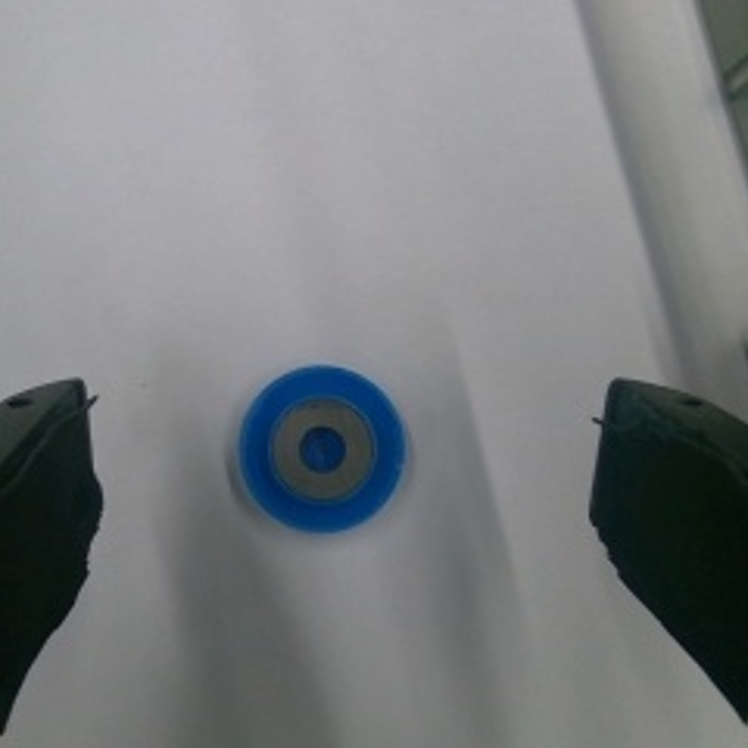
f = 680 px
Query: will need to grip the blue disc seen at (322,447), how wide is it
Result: around 2.9 cm
